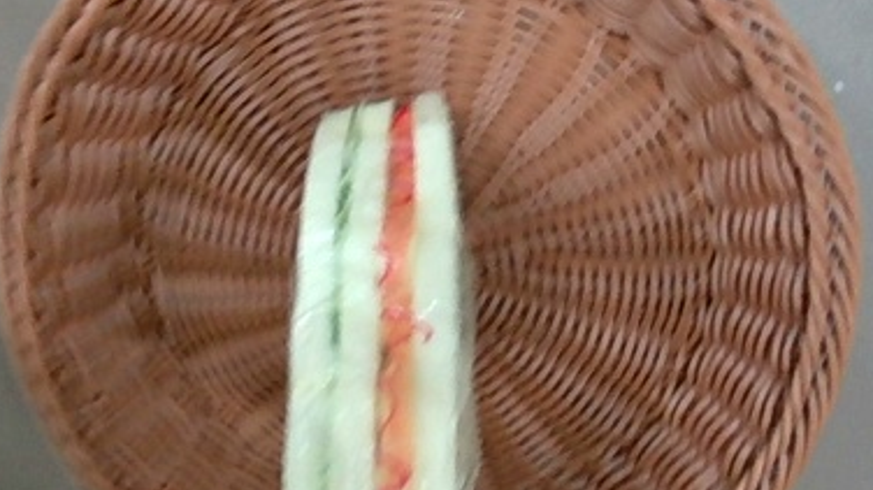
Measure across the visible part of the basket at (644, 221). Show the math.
Physical size ≈ 28.6 cm
Edge pixels: (55, 439), (796, 42)
Apparent size = √((796 − 55)² + (439 − 42)²) = 841 px
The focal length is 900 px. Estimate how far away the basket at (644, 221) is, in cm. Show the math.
Depth = focal length × physical size / apparent size = 900 × 28.6 / 841 = 30.6 cm
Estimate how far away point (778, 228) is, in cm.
29.4
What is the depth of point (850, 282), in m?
0.28
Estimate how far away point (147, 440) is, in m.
0.35
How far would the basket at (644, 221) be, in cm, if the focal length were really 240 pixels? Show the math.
Depth = focal length × physical size / apparent size = 240 × 28.6 / 841 = 8.2 cm
